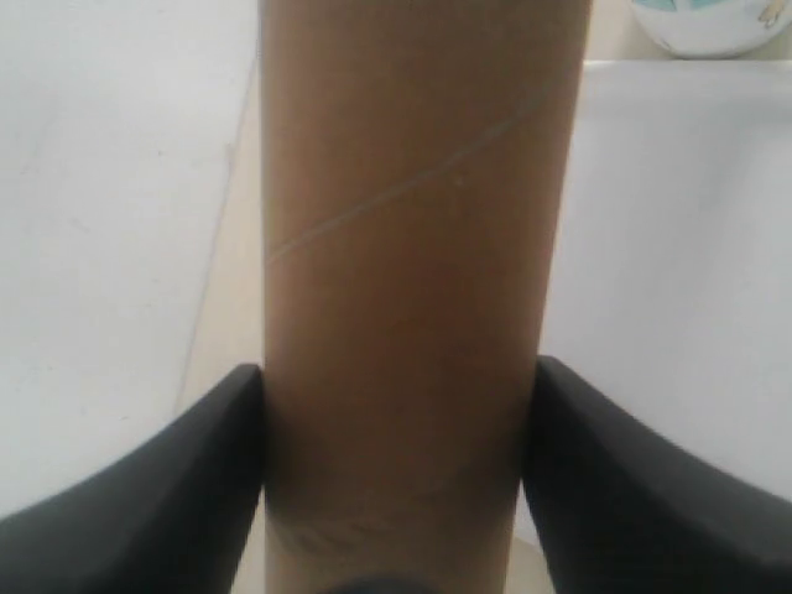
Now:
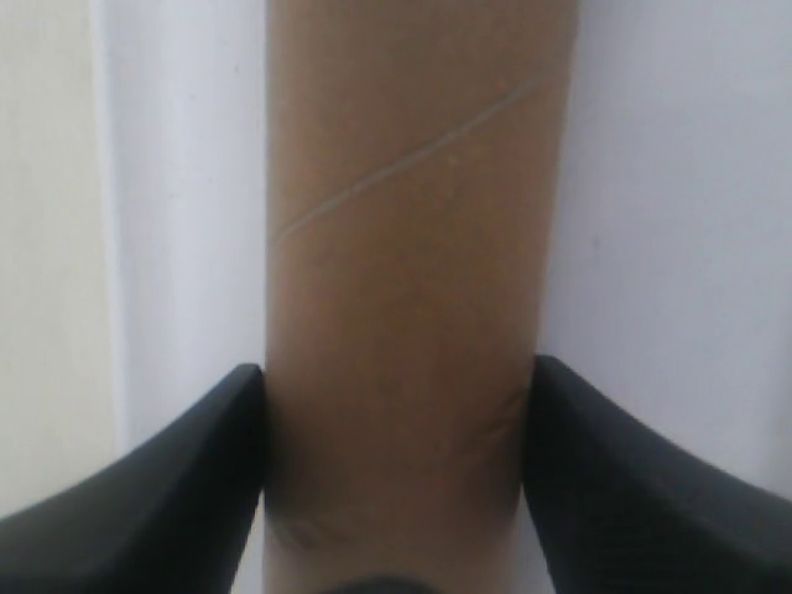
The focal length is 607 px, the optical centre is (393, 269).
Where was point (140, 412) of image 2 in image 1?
hidden
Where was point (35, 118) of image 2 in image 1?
hidden
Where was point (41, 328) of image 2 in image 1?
hidden
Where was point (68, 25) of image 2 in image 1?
hidden
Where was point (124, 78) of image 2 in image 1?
hidden
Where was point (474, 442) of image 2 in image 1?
on the gripper
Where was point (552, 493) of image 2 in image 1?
on the gripper
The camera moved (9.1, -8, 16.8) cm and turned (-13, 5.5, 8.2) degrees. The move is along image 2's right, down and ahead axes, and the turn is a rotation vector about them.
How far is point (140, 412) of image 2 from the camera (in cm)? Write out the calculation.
Match in image 1: hidden, so can't triangulate
Depth ≈ 19.7 cm
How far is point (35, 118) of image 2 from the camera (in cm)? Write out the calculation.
Match in image 1: hidden, so can't triangulate
Depth ≈ 20.2 cm
